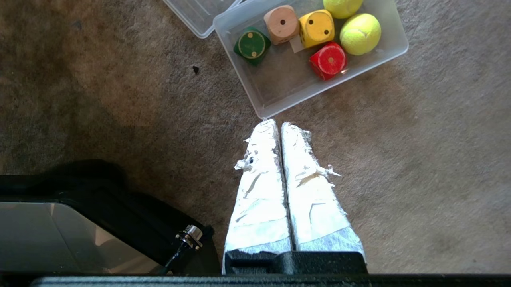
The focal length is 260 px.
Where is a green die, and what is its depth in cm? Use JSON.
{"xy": [252, 44], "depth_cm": 42.7}
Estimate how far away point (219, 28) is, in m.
0.41
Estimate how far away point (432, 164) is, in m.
0.53
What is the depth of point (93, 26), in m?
0.47
